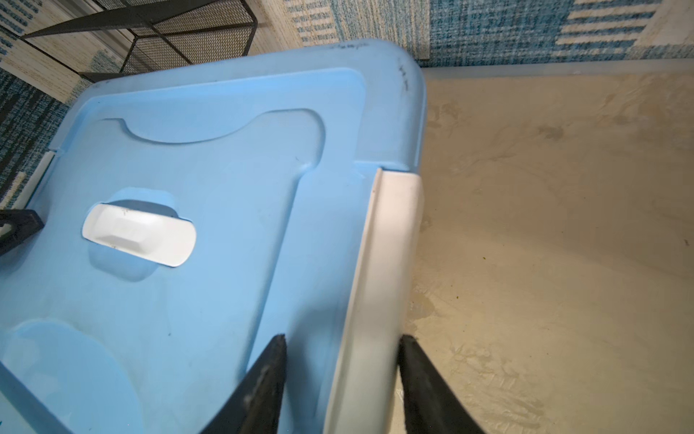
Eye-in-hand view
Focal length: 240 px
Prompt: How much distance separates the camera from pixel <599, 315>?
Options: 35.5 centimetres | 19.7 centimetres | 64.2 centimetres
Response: 19.7 centimetres

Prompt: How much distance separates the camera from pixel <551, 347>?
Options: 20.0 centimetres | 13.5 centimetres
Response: 20.0 centimetres

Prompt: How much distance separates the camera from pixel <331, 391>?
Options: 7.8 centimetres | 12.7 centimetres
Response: 7.8 centimetres

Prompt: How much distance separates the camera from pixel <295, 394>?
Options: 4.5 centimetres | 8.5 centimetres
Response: 8.5 centimetres

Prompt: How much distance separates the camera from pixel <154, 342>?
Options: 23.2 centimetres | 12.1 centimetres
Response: 12.1 centimetres

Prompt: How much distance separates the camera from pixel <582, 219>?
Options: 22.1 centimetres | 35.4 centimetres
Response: 22.1 centimetres

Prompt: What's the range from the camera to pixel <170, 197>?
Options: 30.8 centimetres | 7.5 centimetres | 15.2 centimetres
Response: 15.2 centimetres

